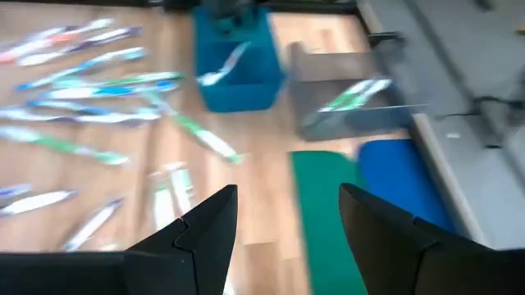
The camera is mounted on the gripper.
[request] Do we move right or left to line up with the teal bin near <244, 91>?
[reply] Left.
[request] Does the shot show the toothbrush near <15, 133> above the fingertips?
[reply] Yes.
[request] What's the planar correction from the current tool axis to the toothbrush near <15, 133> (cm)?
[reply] Left 35.3 cm; down 5.2 cm.
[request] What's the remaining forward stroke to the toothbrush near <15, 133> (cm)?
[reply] 24.1 cm.
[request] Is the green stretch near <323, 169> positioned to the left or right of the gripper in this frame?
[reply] Right.
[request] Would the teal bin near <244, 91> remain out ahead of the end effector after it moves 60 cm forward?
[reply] No.
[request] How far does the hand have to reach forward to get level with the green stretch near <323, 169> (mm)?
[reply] 251 mm.
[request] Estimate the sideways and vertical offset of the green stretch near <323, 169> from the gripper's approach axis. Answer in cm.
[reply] Right 6.9 cm; down 10.9 cm.
